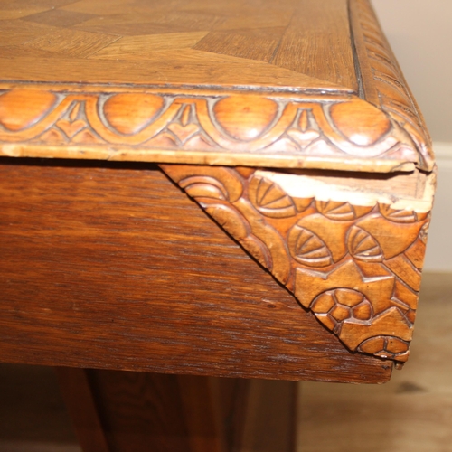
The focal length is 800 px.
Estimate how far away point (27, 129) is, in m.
0.311
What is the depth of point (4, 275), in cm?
35.2
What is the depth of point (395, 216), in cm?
30.5
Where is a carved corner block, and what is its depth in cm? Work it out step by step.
Location: (326, 246)
Edge pixels: (161, 164), (416, 303)
Size in the image = √((416 - 161)² + (303 - 164)²) = 290 px
Actual size ≈ 11.5 cm
Distance from the camera = focal length · actual size / size in the image = 800 · 11.5 / 290 = 31.7 cm
